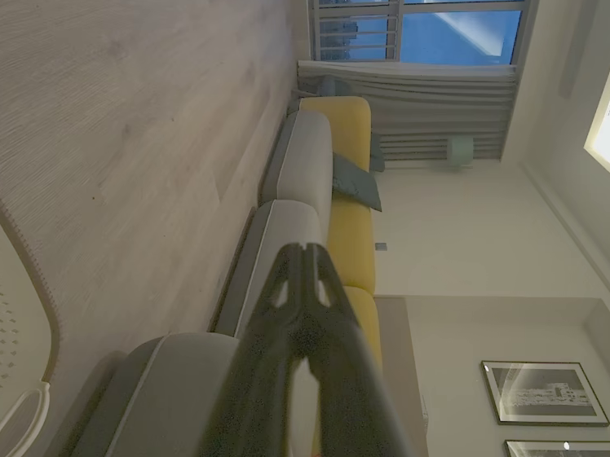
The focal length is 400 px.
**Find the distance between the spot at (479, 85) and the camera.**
3.75 m

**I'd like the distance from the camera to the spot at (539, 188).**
3.88 m

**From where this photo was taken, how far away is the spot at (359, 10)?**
3.86 m

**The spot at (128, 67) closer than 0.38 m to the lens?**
no

